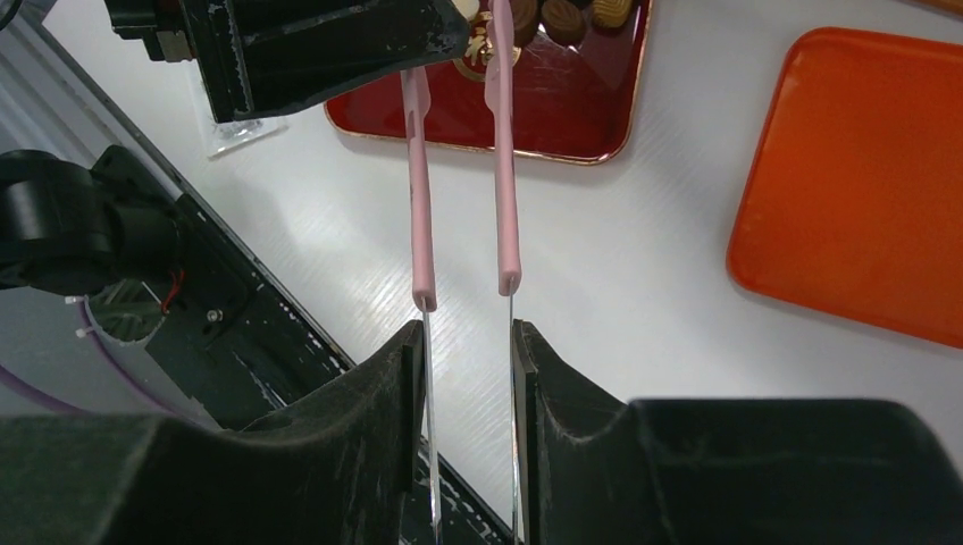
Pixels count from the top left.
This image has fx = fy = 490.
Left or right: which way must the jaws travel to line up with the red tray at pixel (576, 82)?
right
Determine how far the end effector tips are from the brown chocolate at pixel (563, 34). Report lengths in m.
0.295
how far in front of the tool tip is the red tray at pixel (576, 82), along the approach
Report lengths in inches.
10.5
